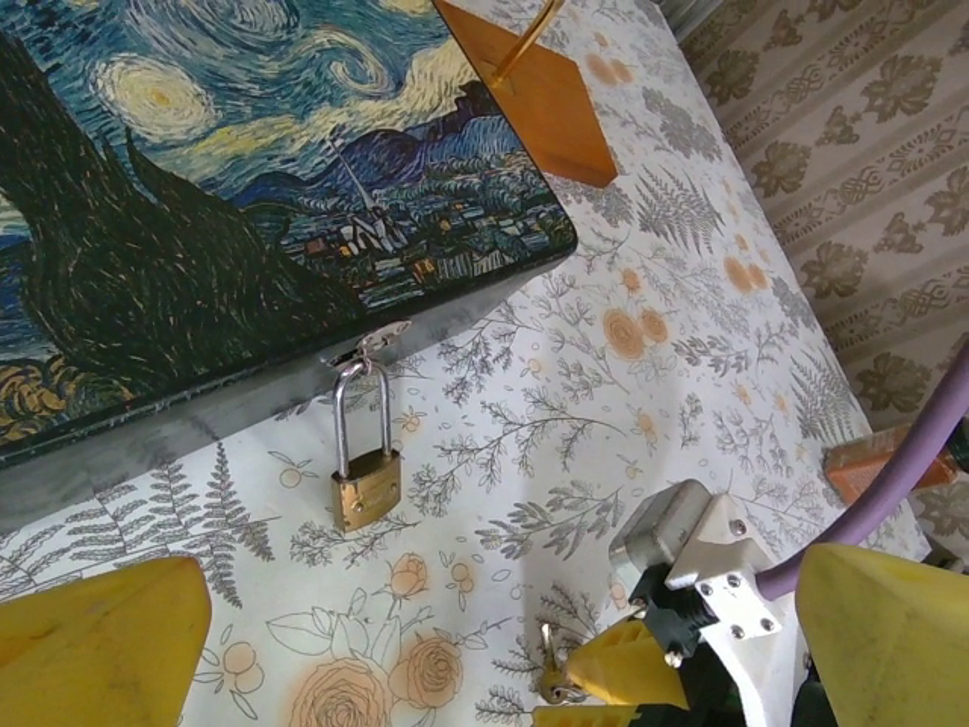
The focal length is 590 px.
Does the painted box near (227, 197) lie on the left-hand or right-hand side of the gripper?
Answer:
Left.
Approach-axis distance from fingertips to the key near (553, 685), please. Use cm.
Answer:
10.9 centimeters.
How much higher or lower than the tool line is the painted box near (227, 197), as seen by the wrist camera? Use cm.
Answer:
Up 4.0 centimeters.
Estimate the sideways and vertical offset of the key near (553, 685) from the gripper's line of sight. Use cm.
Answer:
Right 2.7 centimeters and down 17.8 centimeters.
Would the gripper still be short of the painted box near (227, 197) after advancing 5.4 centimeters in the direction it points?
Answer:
Yes.
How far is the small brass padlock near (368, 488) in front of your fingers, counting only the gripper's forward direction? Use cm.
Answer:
12.0 centimeters.
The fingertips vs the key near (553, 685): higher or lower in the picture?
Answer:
Higher.
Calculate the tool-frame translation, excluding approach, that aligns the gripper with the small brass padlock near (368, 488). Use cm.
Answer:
Left 5.0 centimeters and down 7.5 centimeters.
